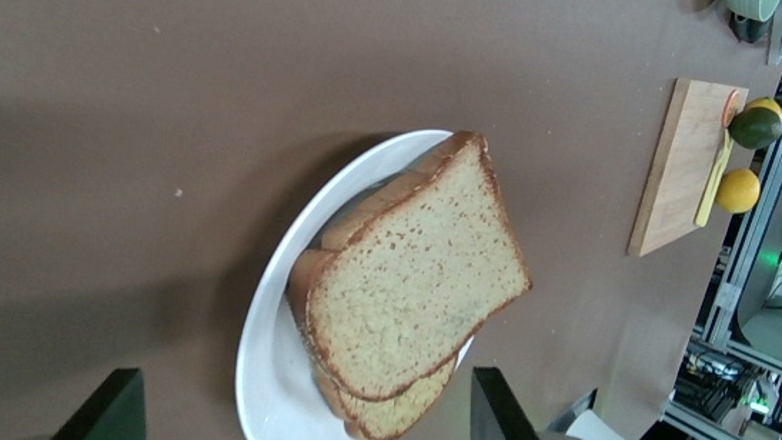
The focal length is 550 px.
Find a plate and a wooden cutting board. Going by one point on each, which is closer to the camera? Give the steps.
Plate: pixel (290, 427), depth ≈ 31.1 cm
Wooden cutting board: pixel (689, 142), depth ≈ 74.1 cm
Compare the depths: 31.1 < 74.1
Closer: plate
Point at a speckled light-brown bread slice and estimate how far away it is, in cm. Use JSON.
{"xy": [407, 276], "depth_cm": 29.7}
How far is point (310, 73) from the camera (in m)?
0.282
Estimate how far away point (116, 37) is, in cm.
21.2
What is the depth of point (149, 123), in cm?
23.1
